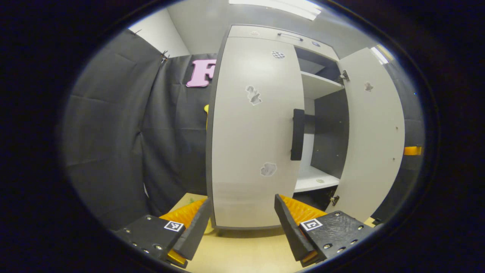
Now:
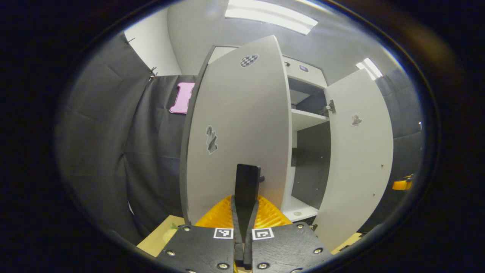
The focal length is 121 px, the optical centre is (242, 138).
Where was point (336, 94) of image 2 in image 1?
[347, 66]
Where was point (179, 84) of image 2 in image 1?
[193, 62]
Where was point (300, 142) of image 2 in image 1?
[318, 110]
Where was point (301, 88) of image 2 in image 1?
[317, 60]
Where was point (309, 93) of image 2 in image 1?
[324, 64]
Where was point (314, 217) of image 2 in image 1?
[336, 187]
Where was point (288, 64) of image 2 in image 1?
[301, 39]
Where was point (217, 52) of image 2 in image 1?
[234, 29]
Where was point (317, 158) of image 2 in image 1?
[336, 124]
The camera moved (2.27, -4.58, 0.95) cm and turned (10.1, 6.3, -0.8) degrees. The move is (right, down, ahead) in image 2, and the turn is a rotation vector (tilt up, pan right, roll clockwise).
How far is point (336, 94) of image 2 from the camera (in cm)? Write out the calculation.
In image 1: (347, 66)
Lens distortion: too large to triangulate
Depth ≈ 17.8 cm
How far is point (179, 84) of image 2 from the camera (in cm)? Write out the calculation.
In image 1: (193, 62)
Lens distortion: too large to triangulate
Depth ≈ 44.4 cm
